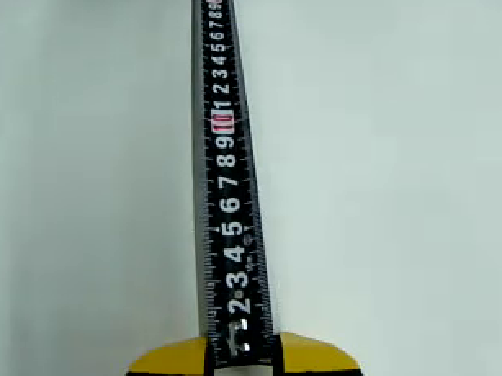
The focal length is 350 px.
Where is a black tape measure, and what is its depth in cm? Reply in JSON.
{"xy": [234, 282], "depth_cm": 12.2}
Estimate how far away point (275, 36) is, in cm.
19.7
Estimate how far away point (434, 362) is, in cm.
12.1
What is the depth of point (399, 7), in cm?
22.0
